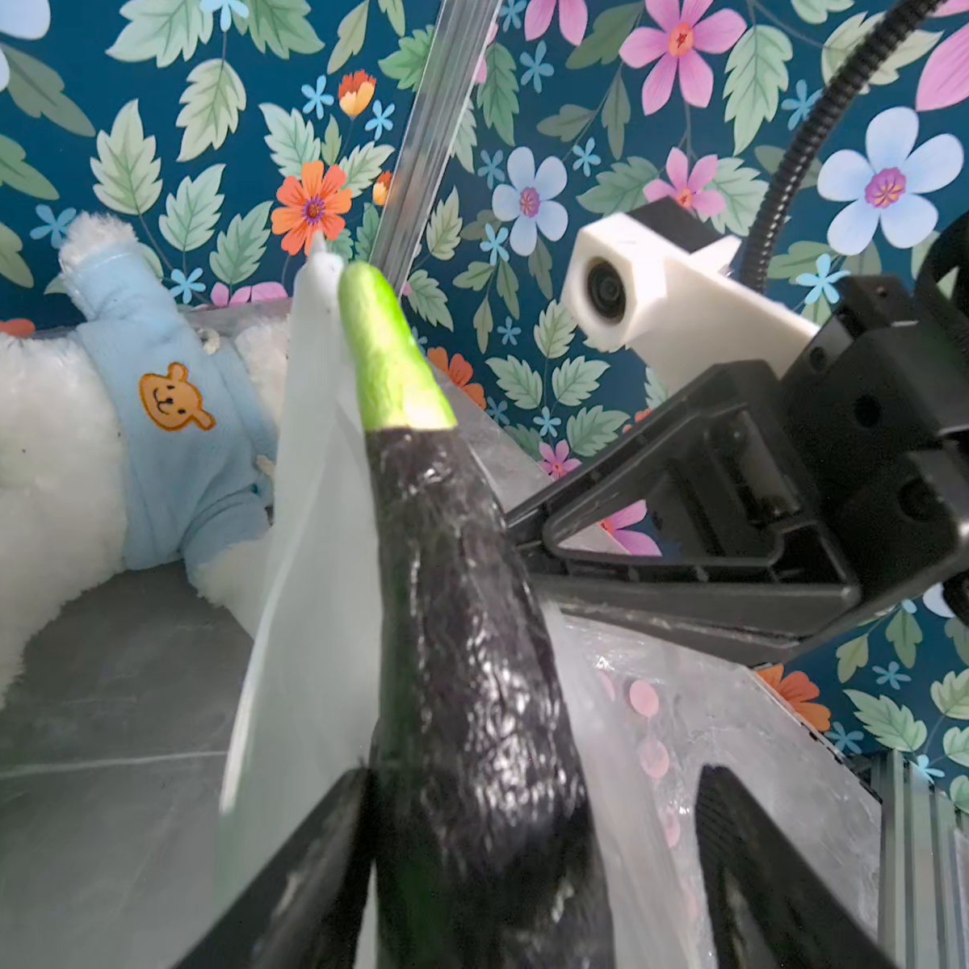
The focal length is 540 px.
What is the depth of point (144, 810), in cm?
24.7
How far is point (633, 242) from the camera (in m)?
0.167
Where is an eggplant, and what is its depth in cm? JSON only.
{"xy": [479, 799], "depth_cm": 7.1}
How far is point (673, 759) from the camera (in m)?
0.412
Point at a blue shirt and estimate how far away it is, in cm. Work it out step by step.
Pixel: (188, 408)
Edge pixels: (146, 263), (213, 557)
Size in pixels = sqrt((213 - 146)^2 + (557 - 263)^2) = 302 px
Real size: about 15.9 cm
Depth = focal length * real size / size in pixels = 540 * 15.9 / 302 = 28.4 cm
